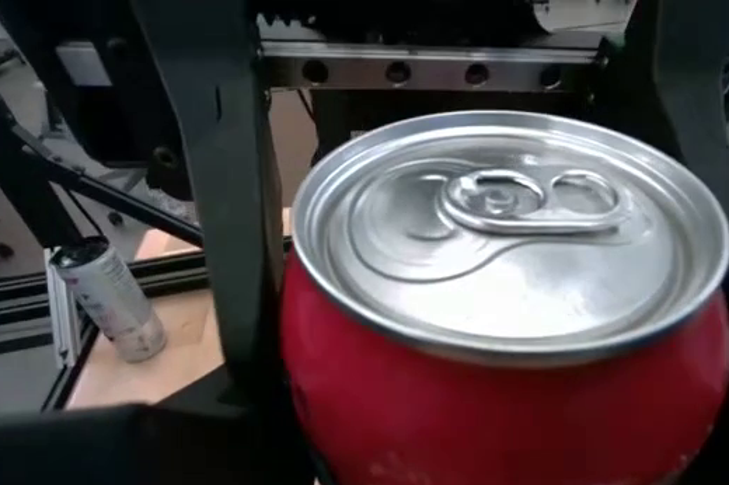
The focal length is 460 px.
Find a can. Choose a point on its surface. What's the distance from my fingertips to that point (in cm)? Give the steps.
Where the fingertips would meet: pixel (473, 330), depth ≈ 10.9 cm
Can: pixel (90, 267), depth ≈ 47.6 cm
Ahead = object depth - fingertip depth = 47.6 - 10.9 = 36.7 cm
Right of the fingertips ≈ -36.8 cm
Down from the fingertips ≈ -0.3 cm
Distance = sqrt(ahead^2 + right^2 + down^2) = sqrt(36.7^2 + (-36.8)^2 + (-0.3)^2) = 52.0 cm
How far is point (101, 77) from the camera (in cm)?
10.6
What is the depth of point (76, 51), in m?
0.10
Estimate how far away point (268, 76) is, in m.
0.11
